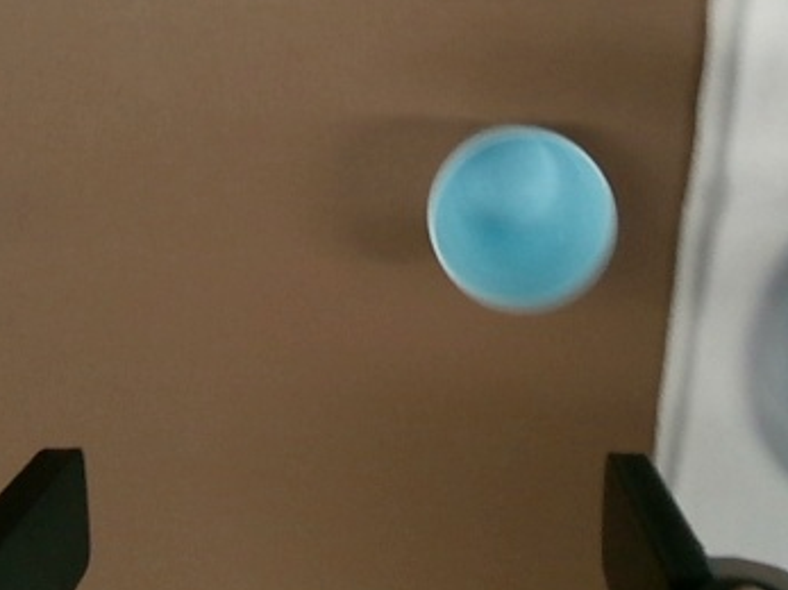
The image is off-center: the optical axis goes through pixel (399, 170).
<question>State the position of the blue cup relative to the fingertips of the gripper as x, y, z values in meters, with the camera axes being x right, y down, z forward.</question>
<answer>(0.069, -0.040, 0.259)</answer>
